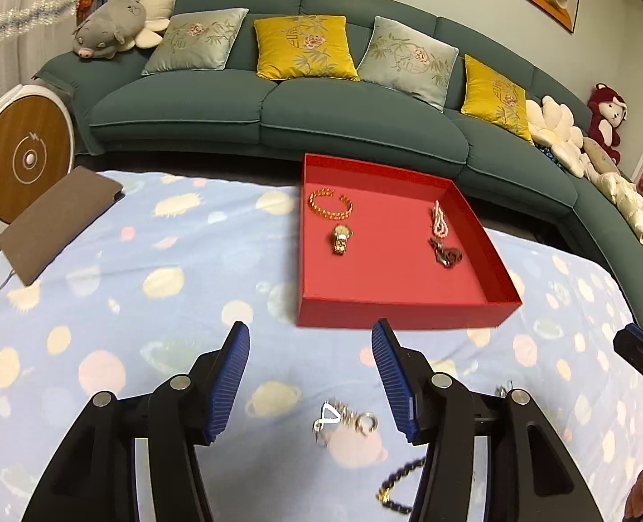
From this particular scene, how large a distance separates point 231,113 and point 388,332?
865mm

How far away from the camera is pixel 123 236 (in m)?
0.281

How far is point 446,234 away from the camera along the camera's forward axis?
37.4cm

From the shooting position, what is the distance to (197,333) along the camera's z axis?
0.744 feet

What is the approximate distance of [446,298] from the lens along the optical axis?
0.305 metres

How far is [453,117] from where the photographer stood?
0.970 metres

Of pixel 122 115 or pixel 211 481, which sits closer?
pixel 211 481

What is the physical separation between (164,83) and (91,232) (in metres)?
0.844

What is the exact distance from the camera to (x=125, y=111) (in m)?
0.705

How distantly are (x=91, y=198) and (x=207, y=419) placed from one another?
0.401m

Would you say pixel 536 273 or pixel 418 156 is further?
pixel 418 156

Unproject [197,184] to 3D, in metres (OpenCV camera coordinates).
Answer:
(-0.178, -0.111, 0.369)

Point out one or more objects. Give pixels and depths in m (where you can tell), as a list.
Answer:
- gold link bangle (331, 205)
- dark chain (396, 484)
- red tray (401, 307): 0.231 m
- sofa (355, 121): 0.787 m
- counter (128, 280): 0.244 m
- gold watch (340, 238): 0.315 m

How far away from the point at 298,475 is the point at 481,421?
6.35 inches

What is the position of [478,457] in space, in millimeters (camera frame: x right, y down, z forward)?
(145, 180, 180)

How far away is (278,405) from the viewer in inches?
7.85

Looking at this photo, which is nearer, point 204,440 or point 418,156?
point 204,440

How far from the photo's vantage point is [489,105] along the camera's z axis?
992mm
